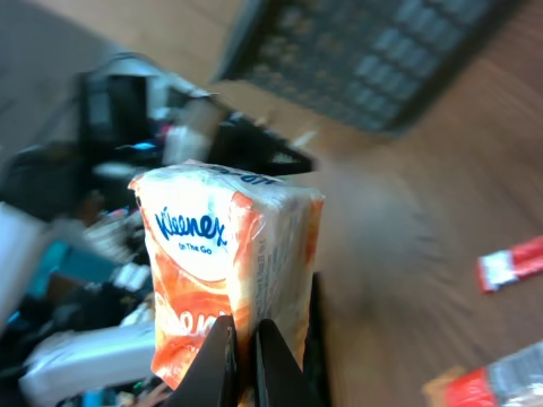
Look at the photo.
My camera shows the small orange-and-white Kleenex tissue packet; should I move up or down in this frame to point straight at it? up
